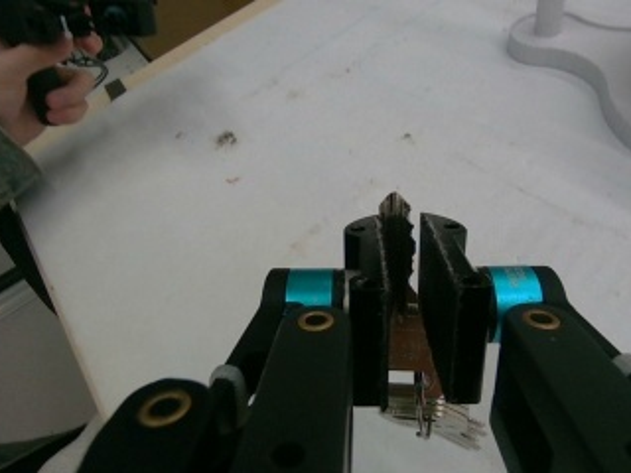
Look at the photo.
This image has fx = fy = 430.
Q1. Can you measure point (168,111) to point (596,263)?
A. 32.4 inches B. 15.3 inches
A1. B. 15.3 inches

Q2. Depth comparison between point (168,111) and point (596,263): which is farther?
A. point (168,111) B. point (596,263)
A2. A. point (168,111)

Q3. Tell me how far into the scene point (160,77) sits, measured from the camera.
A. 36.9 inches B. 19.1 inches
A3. B. 19.1 inches

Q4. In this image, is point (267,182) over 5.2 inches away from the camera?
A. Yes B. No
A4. A. Yes

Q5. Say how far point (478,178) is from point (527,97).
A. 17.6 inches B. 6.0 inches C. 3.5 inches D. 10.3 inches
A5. C. 3.5 inches

